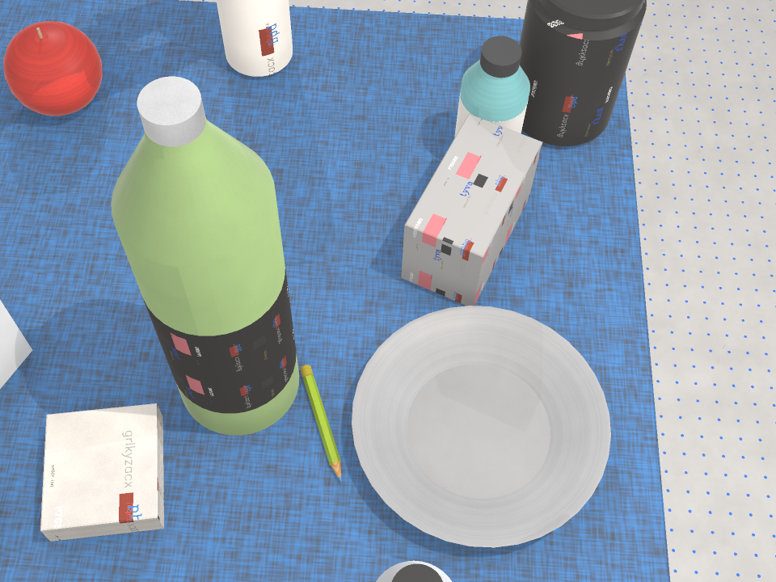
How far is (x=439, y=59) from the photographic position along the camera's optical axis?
900 millimetres

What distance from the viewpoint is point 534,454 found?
2.321ft

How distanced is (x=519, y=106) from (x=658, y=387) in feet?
2.981

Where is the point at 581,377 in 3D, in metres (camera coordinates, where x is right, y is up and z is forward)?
(0.141, -0.063, 0.722)

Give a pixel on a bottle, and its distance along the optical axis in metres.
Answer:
(208, 262), 0.513 metres

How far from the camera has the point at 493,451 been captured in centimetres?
70.8

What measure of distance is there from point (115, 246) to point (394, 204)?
0.228 meters

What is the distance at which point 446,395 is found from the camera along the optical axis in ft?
2.392

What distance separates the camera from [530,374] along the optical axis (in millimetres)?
736

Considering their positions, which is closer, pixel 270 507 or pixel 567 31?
pixel 270 507

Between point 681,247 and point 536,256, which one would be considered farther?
point 681,247

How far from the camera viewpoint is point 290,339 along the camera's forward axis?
2.168ft

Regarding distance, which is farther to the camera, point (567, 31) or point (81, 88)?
point (81, 88)

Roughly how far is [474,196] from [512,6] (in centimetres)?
135.0

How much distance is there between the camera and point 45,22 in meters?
0.821

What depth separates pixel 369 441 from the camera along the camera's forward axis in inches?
27.35

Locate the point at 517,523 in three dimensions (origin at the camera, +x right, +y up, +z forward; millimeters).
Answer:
(88, -157, 670)

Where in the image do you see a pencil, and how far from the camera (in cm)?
[322, 419], 71.3 cm
